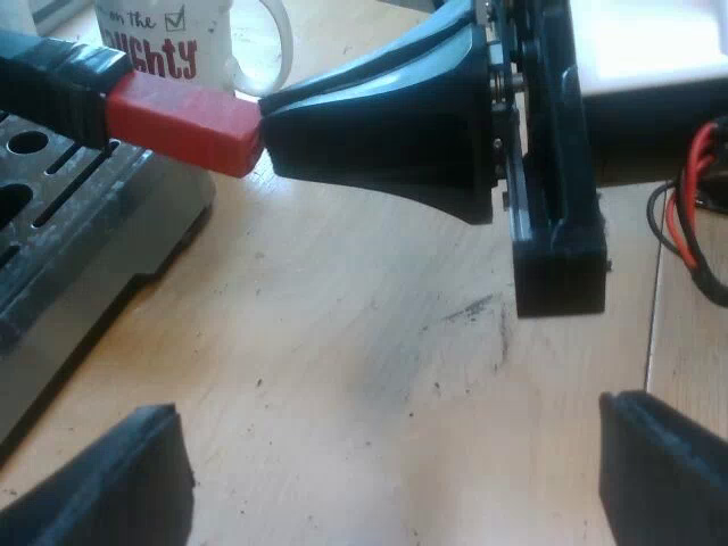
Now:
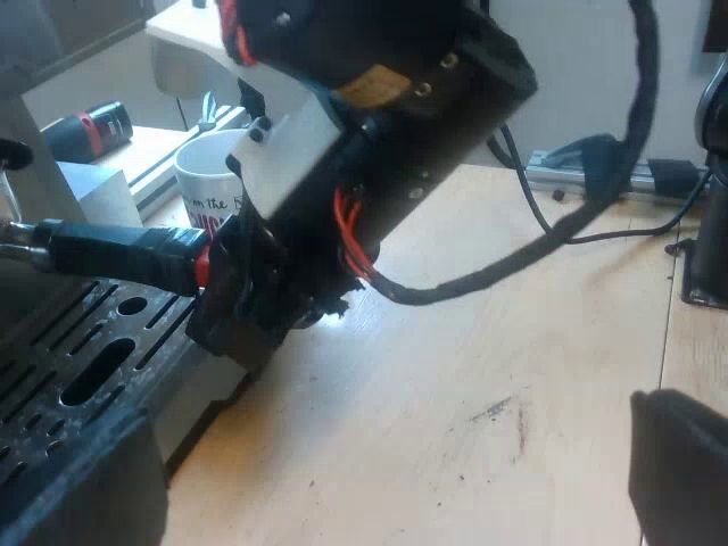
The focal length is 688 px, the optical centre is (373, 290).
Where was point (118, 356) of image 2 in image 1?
[11, 207]
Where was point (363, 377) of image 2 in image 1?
[320, 258]
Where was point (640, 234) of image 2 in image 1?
hidden
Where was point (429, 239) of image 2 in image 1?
hidden
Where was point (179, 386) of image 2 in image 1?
[92, 253]
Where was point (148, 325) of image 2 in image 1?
[50, 170]
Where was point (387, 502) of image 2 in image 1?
[350, 409]
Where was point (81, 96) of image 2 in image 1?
out of view
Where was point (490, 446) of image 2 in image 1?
[469, 350]
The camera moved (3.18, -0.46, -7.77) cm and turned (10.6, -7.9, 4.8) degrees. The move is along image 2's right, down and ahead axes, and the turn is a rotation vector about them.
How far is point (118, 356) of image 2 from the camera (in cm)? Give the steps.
Match in image 1: (11, 207)
Lens distortion: small
With the camera's turn undone = (11, 207) rotated by (-10.6, 7.9, -4.8) degrees = (125, 361)
Shift in x = 125 - 118 = 7 px, too small to triangulate
Depth ≈ 42.1 cm
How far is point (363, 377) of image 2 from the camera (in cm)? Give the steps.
Match in image 1: (320, 258)
Lens distortion: small
With the camera's turn undone = (320, 258) rotated by (-10.6, 7.9, -4.8) degrees = (418, 387)
Shift in x = 418 - 363 = 55 px
Pixels from centre = 418 - 373 = 45 px
Depth = (focal length * move right - pixels from centre * move ahead) / shift = (688 * 3.18 - 45 * (-7.77)) / 55 = (2187.84 - (-349.65)) / 55 = 2537.49 / 55 = 46.1 cm
